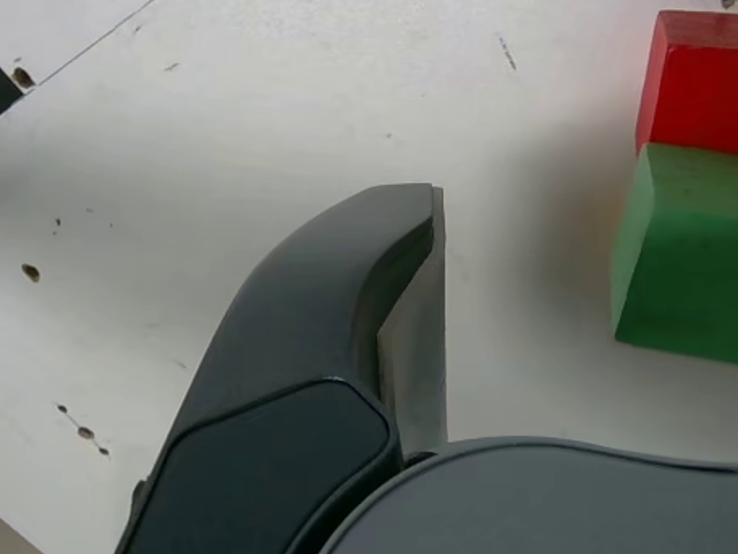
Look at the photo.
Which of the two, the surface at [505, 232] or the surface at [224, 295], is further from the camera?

Of the surface at [505, 232] and the surface at [224, 295], the more remote from the camera is the surface at [224, 295].

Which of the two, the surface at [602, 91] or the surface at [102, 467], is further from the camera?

Of the surface at [602, 91] and the surface at [102, 467], the more remote from the camera is the surface at [102, 467].

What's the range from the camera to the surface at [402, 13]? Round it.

The surface at [402, 13] lies at roughly 20cm from the camera.

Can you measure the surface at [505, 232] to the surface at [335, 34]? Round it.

The distance from the surface at [505, 232] to the surface at [335, 34] is 9cm.

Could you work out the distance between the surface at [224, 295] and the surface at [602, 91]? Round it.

Between the surface at [224, 295] and the surface at [602, 91], the distance is 19cm.

